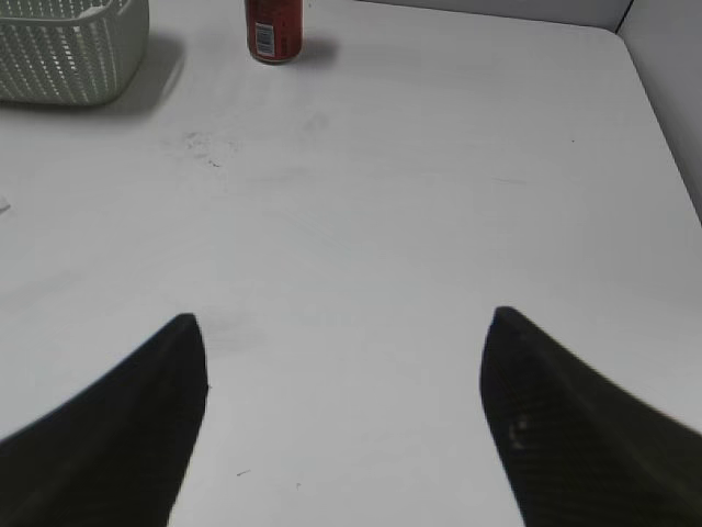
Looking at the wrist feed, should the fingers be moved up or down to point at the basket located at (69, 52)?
Up
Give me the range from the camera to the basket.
41.3 cm
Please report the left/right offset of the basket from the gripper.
20.5 cm left
